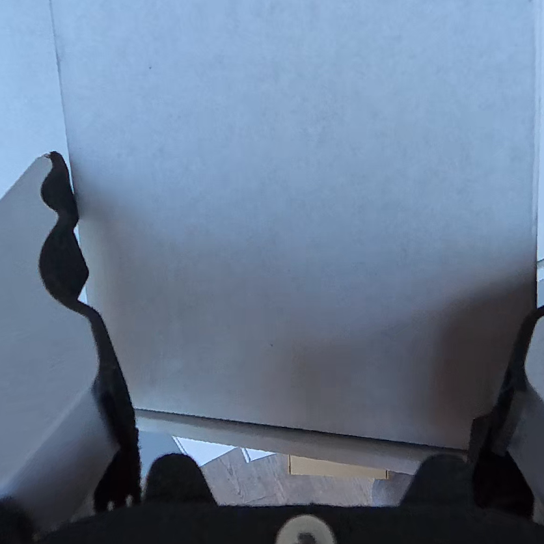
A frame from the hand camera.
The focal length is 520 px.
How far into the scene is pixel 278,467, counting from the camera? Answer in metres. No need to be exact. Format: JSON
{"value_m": 2.06}

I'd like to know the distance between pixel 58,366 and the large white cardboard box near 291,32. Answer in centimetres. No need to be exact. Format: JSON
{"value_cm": 8}

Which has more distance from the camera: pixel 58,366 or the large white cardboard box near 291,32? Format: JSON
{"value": "large white cardboard box near 291,32"}

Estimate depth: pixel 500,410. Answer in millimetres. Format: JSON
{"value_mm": 79}

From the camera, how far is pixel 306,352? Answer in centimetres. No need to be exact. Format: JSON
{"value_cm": 13}

